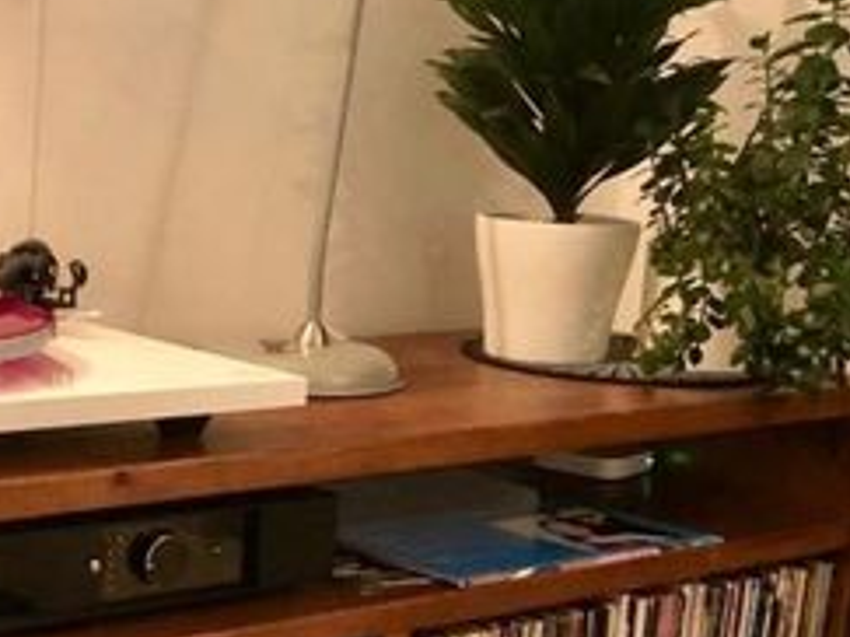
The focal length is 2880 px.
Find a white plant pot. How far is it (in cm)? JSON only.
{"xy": [554, 285], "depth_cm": 243.2}
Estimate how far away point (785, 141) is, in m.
2.291
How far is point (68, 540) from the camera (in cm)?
200.2
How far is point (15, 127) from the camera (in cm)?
232.5
